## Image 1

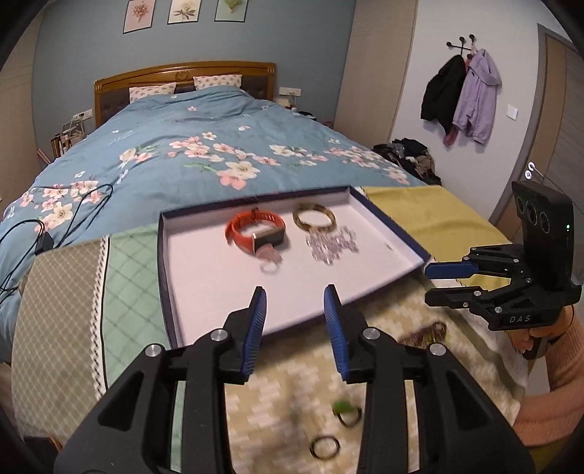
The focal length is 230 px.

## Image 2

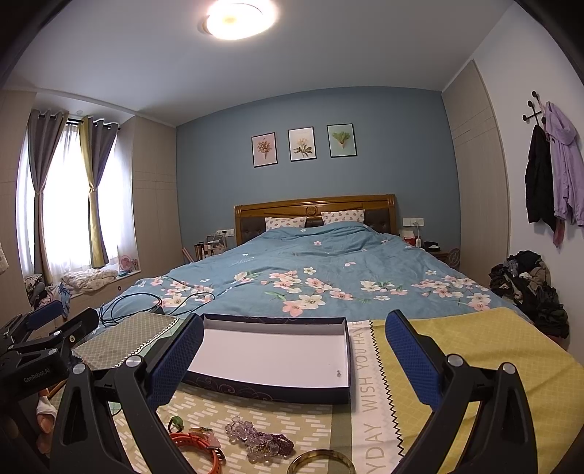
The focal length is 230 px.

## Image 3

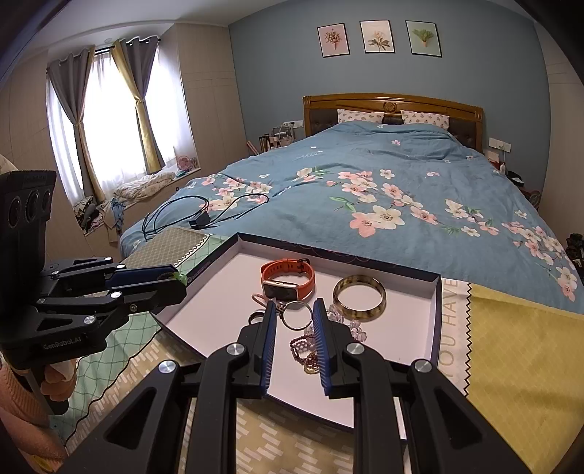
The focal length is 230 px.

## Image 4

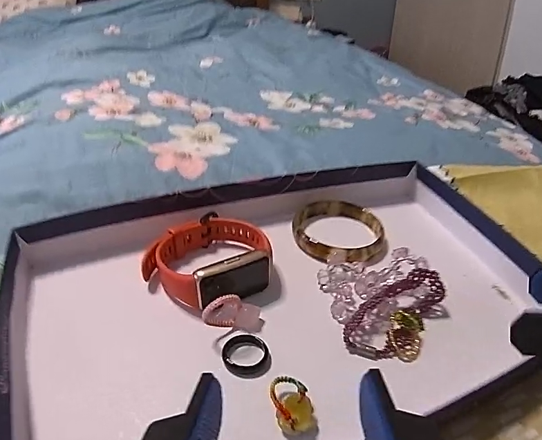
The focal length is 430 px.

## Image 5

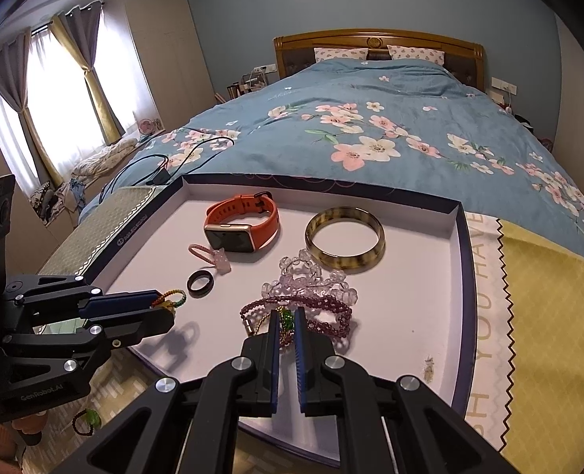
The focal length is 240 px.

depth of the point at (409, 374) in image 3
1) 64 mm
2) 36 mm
1) 64 mm
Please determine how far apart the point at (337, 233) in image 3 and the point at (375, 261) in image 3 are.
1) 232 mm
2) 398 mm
1) 232 mm
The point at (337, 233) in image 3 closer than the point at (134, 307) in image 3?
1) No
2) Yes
1) No
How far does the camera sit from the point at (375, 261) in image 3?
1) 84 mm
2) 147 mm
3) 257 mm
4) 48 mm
3) 257 mm
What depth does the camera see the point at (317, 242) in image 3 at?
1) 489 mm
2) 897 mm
1) 489 mm
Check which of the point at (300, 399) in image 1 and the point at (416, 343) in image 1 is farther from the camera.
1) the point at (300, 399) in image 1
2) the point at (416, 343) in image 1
2) the point at (416, 343) in image 1
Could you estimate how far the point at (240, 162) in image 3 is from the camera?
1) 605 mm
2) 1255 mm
2) 1255 mm
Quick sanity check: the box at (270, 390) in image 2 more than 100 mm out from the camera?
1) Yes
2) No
1) Yes
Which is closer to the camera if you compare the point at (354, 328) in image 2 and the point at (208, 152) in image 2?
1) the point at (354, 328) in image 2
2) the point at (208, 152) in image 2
1) the point at (354, 328) in image 2
